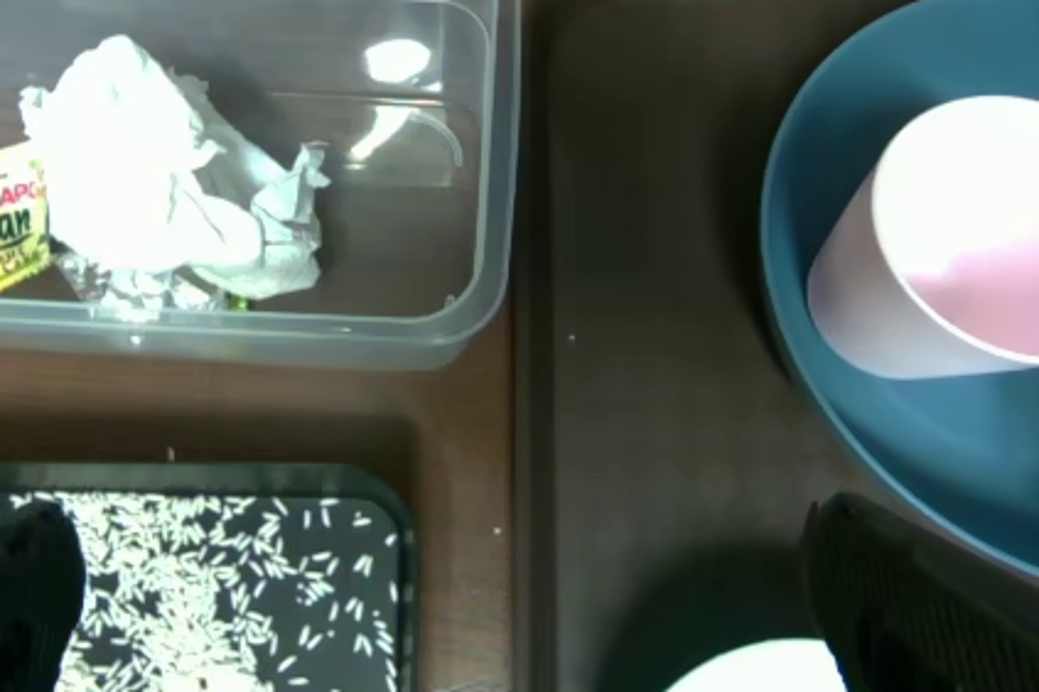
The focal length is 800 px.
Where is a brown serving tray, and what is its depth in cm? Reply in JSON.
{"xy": [630, 307], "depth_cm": 29.8}
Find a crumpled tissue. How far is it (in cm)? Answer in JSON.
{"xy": [146, 160], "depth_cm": 25.3}
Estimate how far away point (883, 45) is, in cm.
28.2
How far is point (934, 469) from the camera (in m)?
0.27
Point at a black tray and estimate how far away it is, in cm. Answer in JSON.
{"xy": [13, 477], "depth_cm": 29.0}
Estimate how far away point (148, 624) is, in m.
0.27
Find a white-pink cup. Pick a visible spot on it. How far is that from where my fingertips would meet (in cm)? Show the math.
Where the fingertips would meet: pixel (427, 541), depth ≈ 9.5 cm
White-pink cup: pixel (1020, 236), depth ≈ 24.7 cm
Forward = object depth − fingertip depth = 24.7 − 9.5 = 15.2 cm
Right of the fingertips ≈ 18.4 cm
Down from the fingertips ≈ -4.1 cm
Total distance = √(forward² + right² + down²) = √(15.2² + 18.4² + (-4.1)²) = 24.2 cm
